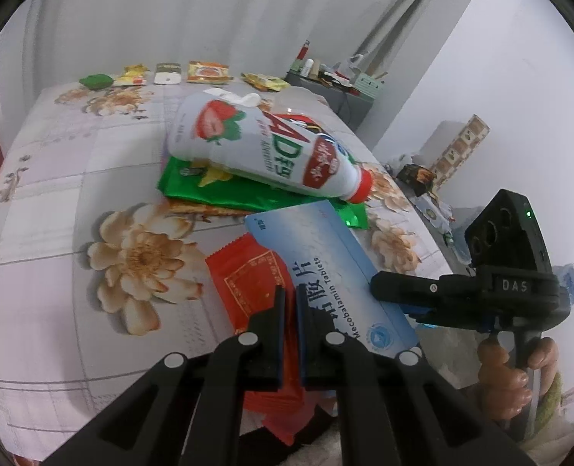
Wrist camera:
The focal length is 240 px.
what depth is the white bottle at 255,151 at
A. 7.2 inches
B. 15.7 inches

A

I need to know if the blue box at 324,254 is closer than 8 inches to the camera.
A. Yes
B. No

A

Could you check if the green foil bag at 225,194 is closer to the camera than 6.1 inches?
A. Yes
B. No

B

